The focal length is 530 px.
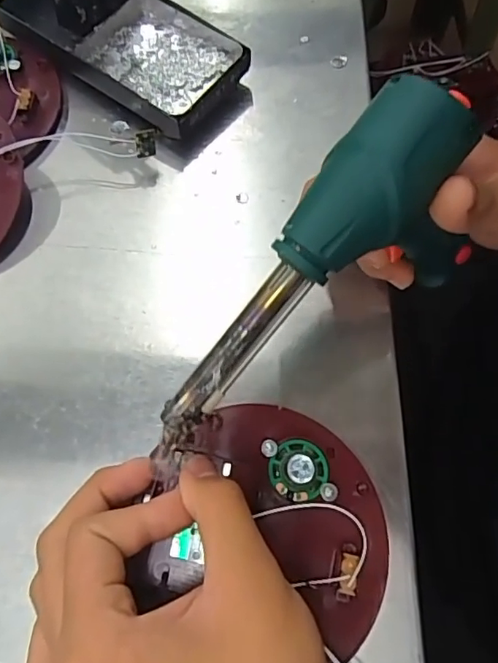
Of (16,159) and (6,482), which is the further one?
(16,159)

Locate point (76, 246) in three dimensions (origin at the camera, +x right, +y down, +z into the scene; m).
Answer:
(-0.102, -0.051, 0.306)

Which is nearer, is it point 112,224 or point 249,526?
point 249,526

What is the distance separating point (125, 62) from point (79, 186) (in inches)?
3.43

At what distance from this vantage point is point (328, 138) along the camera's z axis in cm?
33.5

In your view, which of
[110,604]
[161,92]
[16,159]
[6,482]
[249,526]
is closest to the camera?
[110,604]

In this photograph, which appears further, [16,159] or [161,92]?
[161,92]

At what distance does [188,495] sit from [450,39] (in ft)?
4.774

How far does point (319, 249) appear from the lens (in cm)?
20.1

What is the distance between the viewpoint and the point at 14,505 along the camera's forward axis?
0.261m

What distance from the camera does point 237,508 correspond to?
216 mm

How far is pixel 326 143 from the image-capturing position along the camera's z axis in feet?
1.094

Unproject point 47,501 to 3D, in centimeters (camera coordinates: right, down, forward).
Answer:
(-9.9, 8.2, 26.4)

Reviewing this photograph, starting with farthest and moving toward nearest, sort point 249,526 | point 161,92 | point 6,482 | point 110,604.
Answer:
point 161,92 → point 6,482 → point 249,526 → point 110,604

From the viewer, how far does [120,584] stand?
19.6 centimetres

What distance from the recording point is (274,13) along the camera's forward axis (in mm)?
370

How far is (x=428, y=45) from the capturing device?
0.769m

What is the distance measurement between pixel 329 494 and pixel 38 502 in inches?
5.55

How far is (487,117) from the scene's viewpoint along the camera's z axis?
0.709m

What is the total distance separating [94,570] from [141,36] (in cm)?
32.2

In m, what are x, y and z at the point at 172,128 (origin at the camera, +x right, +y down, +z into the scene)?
(-0.047, -0.126, 0.314)

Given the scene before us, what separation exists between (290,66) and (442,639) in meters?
0.410

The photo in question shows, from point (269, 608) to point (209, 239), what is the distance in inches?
7.59
